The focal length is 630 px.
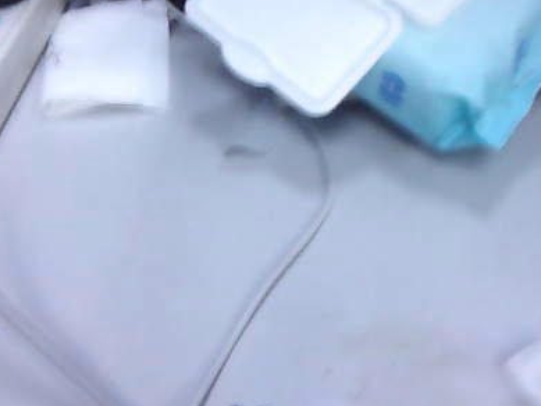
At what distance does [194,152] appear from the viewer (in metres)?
0.334

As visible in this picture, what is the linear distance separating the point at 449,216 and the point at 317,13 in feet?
0.384

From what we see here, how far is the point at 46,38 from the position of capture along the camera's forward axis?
0.407 m

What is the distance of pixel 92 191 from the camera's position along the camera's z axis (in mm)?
313

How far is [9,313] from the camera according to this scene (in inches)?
10.13

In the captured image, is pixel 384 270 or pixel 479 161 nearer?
pixel 384 270

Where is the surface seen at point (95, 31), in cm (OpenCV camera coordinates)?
(-11.3, -11.1, 41.0)

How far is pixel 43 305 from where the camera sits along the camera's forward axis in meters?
0.265

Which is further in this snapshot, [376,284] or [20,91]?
[20,91]

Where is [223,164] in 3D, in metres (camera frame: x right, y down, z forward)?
(-0.024, -0.020, 0.326)

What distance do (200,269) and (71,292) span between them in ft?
0.174

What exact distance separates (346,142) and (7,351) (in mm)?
189

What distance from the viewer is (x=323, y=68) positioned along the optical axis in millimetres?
291

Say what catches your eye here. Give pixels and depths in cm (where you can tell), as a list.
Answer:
- cable (283, 263)
- small folded tissue (107, 53): 39.0 cm
- packet (466, 42): 29.0 cm

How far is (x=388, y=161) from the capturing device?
0.328m

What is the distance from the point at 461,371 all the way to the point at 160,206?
0.153m

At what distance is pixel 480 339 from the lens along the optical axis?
250 millimetres

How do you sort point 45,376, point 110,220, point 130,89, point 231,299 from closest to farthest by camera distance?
point 45,376, point 231,299, point 110,220, point 130,89
